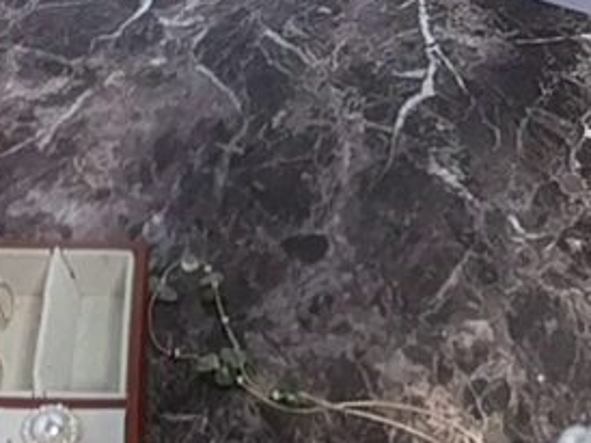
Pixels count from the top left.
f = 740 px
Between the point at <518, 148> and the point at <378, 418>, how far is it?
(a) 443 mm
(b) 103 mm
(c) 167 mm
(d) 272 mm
c

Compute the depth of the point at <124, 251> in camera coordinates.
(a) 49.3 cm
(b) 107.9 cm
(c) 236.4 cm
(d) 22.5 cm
d

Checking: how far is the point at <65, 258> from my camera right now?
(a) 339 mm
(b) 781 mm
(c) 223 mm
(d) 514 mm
c

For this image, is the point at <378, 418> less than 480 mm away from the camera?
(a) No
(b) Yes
b

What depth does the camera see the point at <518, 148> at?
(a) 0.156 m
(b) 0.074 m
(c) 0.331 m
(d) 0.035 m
c

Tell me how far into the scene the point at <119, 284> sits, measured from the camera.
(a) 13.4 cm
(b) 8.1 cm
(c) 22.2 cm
c

